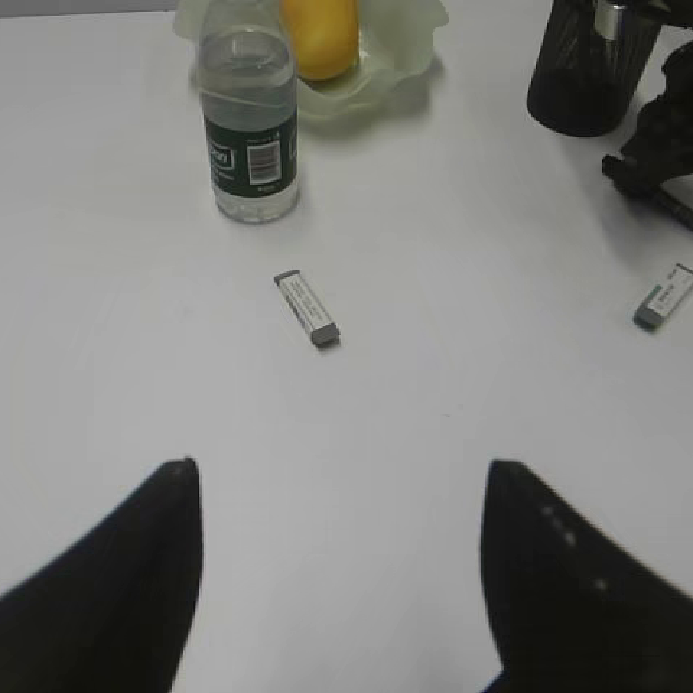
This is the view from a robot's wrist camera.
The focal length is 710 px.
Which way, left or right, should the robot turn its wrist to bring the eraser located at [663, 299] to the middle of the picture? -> Right
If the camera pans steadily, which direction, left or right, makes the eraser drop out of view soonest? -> Left
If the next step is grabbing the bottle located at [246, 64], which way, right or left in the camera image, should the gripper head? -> Left
